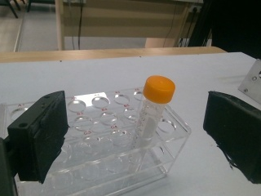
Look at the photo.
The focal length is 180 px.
range to the orange screw cap near x=159, y=90 - 12.0 cm
the spot at x=118, y=57 z distance from camera - 43.9 cm
Distance (the orange screw cap near x=159, y=90, the spot at x=15, y=162) - 9.0 cm
estimated 3D distance, the spot at x=196, y=170 to the spot at x=123, y=118 - 12.1 cm
distance camera to the spot at x=15, y=162 - 5.9 cm
the spot at x=222, y=180 distance from viewpoint - 21.4 cm
